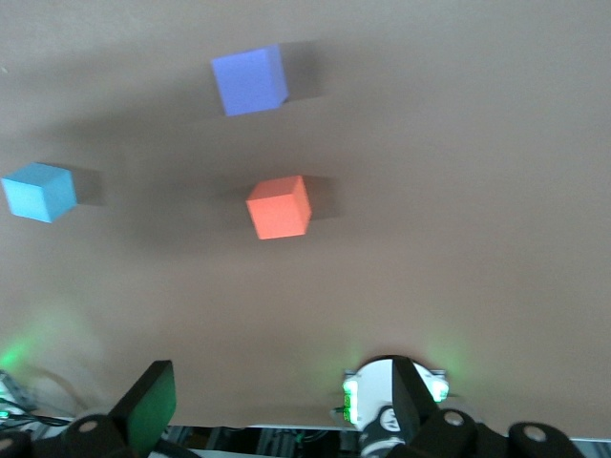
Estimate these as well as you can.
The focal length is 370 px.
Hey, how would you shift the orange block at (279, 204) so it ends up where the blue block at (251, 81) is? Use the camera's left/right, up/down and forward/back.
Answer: left 0.9 inches, up 4.9 inches and back 3.1 inches
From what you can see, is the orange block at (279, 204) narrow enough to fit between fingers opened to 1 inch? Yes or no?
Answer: no
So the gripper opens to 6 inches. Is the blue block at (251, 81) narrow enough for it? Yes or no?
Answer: yes
